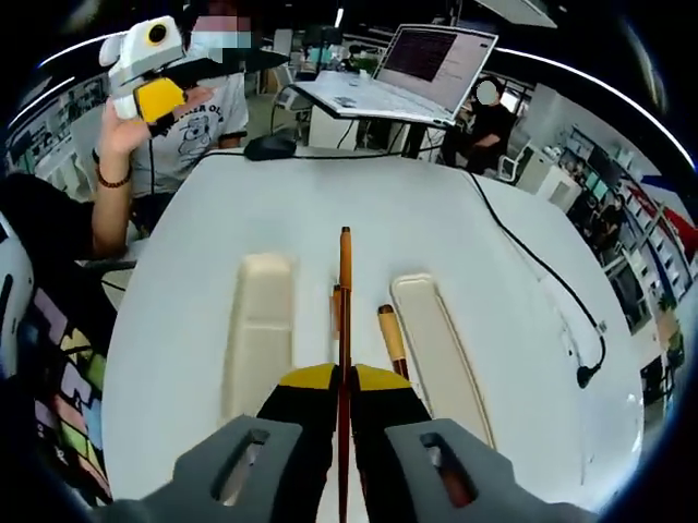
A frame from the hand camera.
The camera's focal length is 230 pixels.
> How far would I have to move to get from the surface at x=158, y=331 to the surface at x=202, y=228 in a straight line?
6 in.
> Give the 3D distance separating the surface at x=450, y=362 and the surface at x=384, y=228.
7 in.
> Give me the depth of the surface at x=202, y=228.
10 in.
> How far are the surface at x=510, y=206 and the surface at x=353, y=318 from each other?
20 in.
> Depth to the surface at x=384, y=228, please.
12 in.
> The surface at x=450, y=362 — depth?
7 in.
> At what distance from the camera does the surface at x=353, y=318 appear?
8 in.
